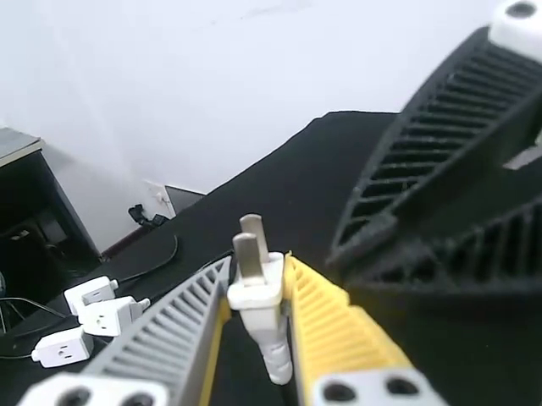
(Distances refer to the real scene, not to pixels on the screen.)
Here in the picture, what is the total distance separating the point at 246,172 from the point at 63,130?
42.93 inches

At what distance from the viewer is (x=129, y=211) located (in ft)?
5.463

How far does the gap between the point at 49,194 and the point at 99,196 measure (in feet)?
0.611

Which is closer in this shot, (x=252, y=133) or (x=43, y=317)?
(x=43, y=317)

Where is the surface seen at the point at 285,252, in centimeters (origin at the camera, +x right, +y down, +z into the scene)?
(2.9, 6.6, 46.7)

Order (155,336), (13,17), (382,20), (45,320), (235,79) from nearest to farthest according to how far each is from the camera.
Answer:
(155,336) → (45,320) → (382,20) → (235,79) → (13,17)

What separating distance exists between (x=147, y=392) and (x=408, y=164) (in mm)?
78

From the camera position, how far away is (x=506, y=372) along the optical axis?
286 mm

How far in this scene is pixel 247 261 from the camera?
0.121m

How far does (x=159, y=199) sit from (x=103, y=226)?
316mm

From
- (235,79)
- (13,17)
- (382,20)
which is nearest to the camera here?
(382,20)

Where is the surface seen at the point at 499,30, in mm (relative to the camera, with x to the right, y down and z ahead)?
(63, -45, 102)

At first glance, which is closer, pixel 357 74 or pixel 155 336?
pixel 155 336

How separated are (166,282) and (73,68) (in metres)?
1.257

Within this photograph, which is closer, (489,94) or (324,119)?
(489,94)

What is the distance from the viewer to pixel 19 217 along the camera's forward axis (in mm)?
1429

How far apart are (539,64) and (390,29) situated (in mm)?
705

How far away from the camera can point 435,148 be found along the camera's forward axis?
0.097m

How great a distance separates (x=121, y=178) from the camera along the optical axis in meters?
1.632

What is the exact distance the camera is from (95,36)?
4.118 ft

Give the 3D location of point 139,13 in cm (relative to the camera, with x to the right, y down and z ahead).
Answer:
(-34.4, -51.8, 108.4)

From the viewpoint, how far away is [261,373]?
337 mm

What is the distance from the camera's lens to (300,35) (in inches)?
32.58
